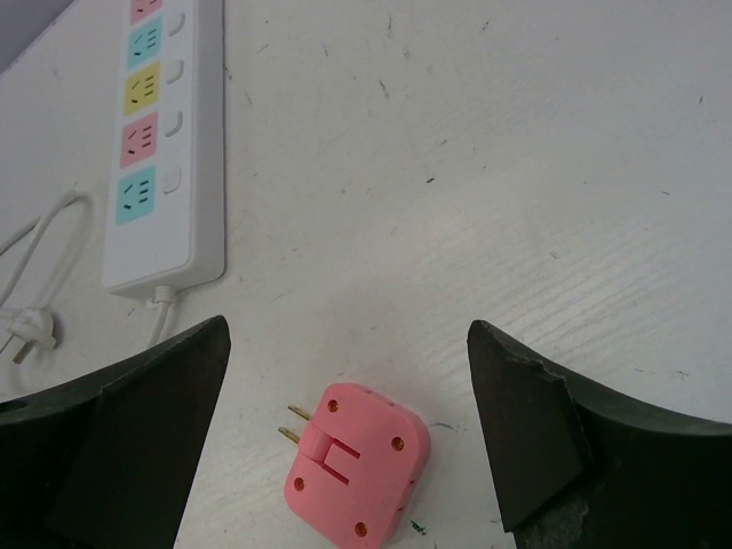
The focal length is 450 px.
please estimate depth for the spot at [408, 440]
Answer in centimeters.
=> 19.1 centimetres
From where the camera stands, is the spot at [268, 527] or the spot at [157, 224] closer?
=> The spot at [268, 527]
What's the distance from my viewpoint to the spot at [24, 24]? Answer in centimeters.
=> 47.8 centimetres
Along the viewing direction, how far away is the spot at [518, 158]? Answer in centimeters.
=> 21.7 centimetres
Find the distance between the spot at [261, 301] and the camera. Answer in centimeters.
=> 26.3 centimetres
Is the spot at [294, 349] less than 61 centimetres from the camera? Return a boolean.
=> True
Distance of the spot at [294, 349] relative to the spot at [408, 440]? Answer in centimeters.
=> 8.5 centimetres
